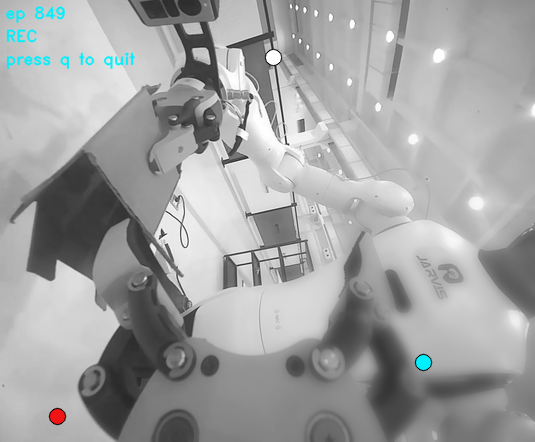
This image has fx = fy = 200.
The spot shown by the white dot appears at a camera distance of 2.5 metres.
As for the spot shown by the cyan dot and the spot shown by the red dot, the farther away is the spot shown by the cyan dot.
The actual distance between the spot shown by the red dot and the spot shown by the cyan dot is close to 0.5 metres.
